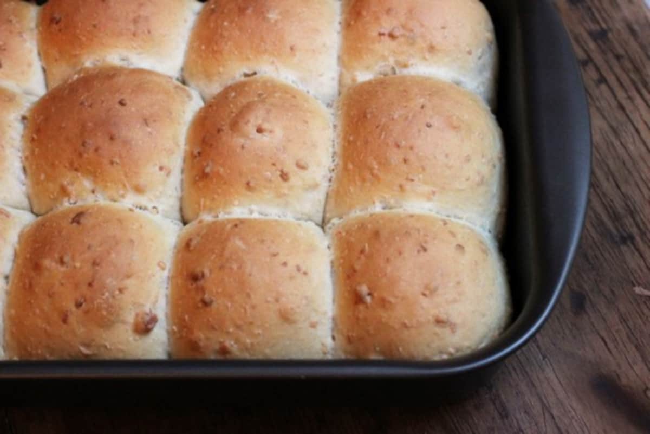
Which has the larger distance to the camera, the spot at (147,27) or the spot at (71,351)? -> the spot at (147,27)
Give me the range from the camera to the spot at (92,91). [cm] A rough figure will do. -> around 44 centimeters
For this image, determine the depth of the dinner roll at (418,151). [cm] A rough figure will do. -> around 41 centimeters
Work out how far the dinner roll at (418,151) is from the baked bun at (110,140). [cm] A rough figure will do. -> around 12 centimeters
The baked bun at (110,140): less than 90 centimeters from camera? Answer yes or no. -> yes
